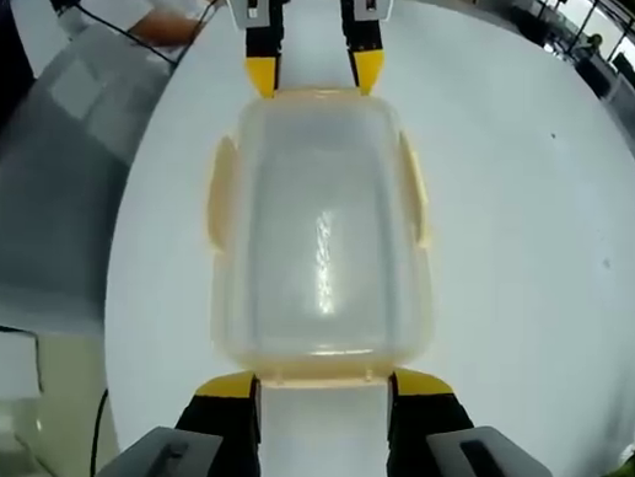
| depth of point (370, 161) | 20.6 cm. |
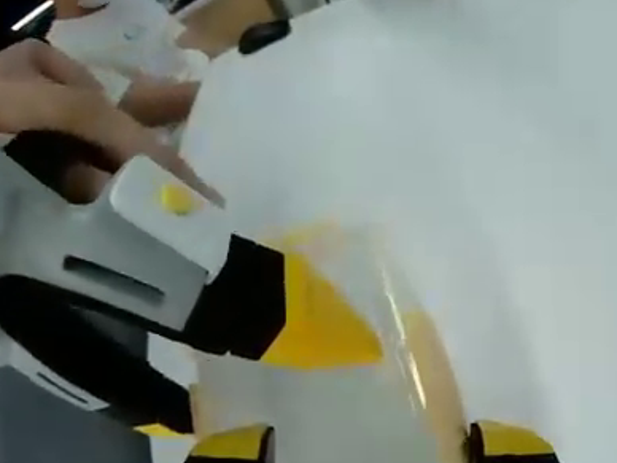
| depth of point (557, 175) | 19.3 cm. |
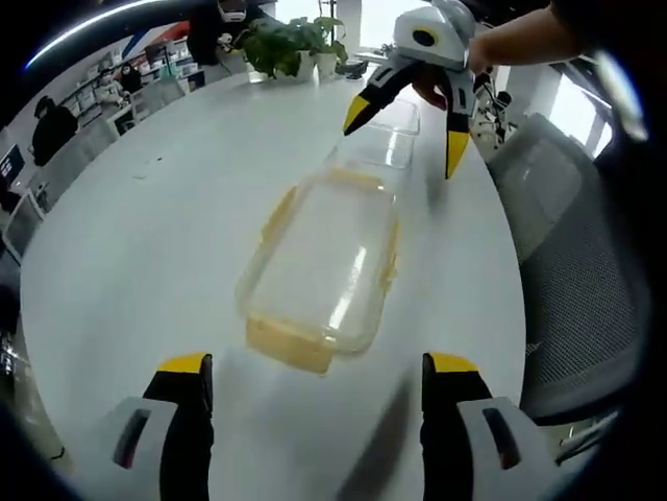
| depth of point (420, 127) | 37.9 cm. |
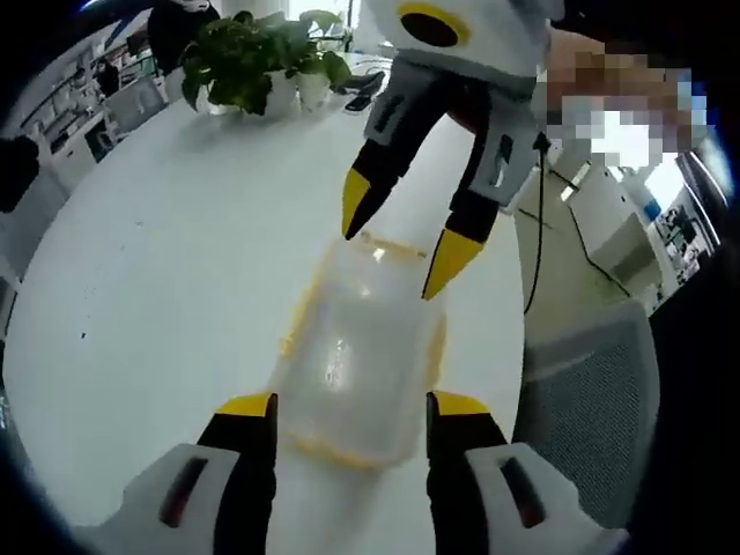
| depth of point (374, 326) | 25.2 cm. |
